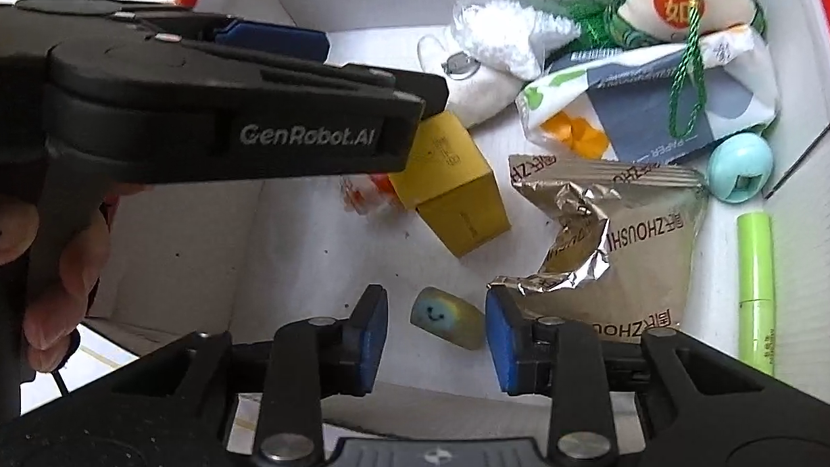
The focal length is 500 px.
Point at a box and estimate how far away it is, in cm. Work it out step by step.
Pixel: (447, 182)
Edge pixels: (415, 209), (486, 162)
Apparent size = √((486 − 415)² + (209 − 162)²) = 85 px
True size ≈ 2.9 cm
Distance from the camera = focal length × true size ÷ apparent size = 500 × 2.9 ÷ 85 = 17.1 cm
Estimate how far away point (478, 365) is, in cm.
20.7
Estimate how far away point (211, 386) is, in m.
0.070
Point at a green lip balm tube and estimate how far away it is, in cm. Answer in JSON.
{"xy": [754, 228], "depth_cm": 18.9}
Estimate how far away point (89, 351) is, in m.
0.250
